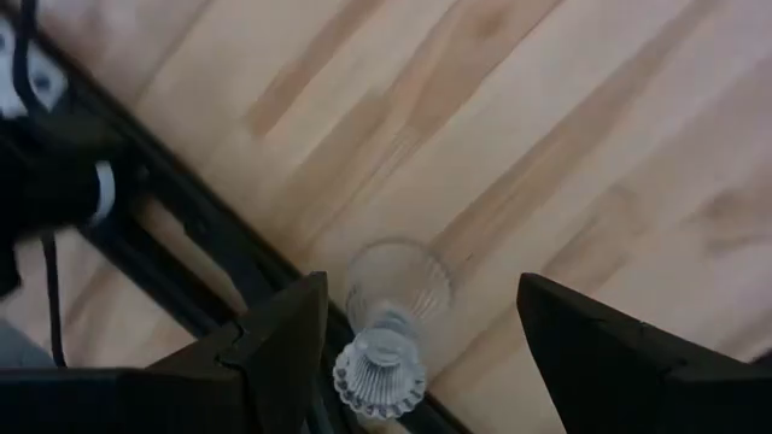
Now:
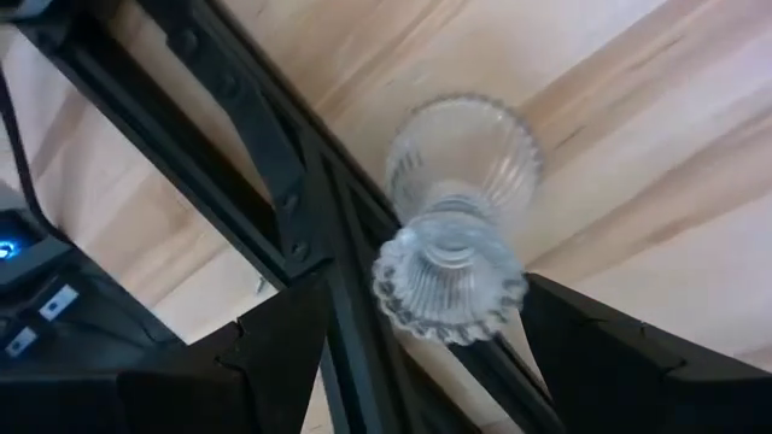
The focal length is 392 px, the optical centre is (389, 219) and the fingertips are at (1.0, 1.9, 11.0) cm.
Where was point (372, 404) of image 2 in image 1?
out of view
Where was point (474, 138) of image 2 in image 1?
[401, 270]
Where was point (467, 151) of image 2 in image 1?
[397, 279]
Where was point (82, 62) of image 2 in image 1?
[121, 246]
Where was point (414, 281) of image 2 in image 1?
[361, 377]
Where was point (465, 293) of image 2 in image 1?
[396, 382]
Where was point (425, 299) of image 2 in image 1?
[370, 389]
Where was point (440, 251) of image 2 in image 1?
[378, 353]
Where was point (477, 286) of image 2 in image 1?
[403, 376]
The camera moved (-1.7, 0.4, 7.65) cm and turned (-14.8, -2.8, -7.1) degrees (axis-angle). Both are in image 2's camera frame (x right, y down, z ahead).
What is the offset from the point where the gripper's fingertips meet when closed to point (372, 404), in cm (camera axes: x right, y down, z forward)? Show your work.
Same point in image 1: out of view, so can't triangulate
Depth by eye: about 13.3 cm
Right of the camera = (x - centre x) * depth / focal length = (372 - 389) * 13.3 / 392 = -0.6 cm
Down from the camera = (y - centre y) * depth / focal length = (404 - 219) * 13.3 / 392 = 6.3 cm
From the fingertips = (right, down, depth) - fingertips = (-0.6, 6.3, 13.3) - (1.0, 1.9, 11.0) = (-1.6, 4.4, 2.3) cm
Between the fingers? no
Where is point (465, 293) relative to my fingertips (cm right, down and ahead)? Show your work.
Same point in image 1: (396, 382)
Lens distortion: small
With the camera's turn undone = (396, 382) rotated by (14.8, 2.8, 7.1) degrees = (401, 274)
Shift in x = 401 - 465 = -64 px
Pixels from centre = 401 - 389 = 12 px
Depth = (focal length * move right - pixels from centre * move ahead) / shift = (392 * (-1.7) - 12 * 7.65) / (-64) = (-666.4 - 91.8) / (-64) = -758.2 / (-64) = 11.8 cm
Right of the camera = (x - centre x) * depth / focal length = (465 - 389) * 11.8 / 392 = 2.3 cm
Down from the camera = (y - centre y) * depth / focal length = (293 - 219) * 11.8 / 392 = 2.2 cm
From the fingertips = (right, down, depth) - fingertips = (2.3, 2.2, 11.8) - (1.0, 1.9, 11.0) = (1.3, 0.3, 0.8) cm
Between the fingers? maybe
